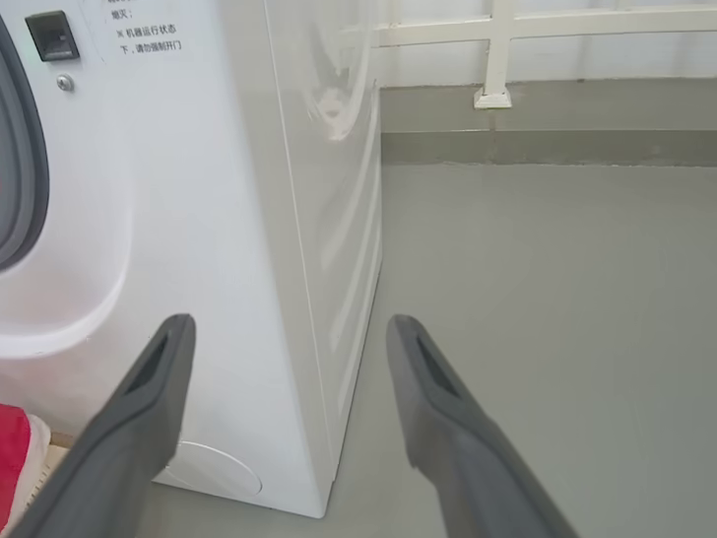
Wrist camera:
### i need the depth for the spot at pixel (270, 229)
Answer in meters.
0.244 meters

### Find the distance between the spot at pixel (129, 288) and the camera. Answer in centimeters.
27.9 centimeters

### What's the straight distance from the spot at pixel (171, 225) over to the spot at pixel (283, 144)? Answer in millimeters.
72 millimeters

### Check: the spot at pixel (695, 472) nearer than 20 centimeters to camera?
no

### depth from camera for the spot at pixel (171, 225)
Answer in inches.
9.4 inches

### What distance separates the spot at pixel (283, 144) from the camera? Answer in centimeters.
24.9 centimeters

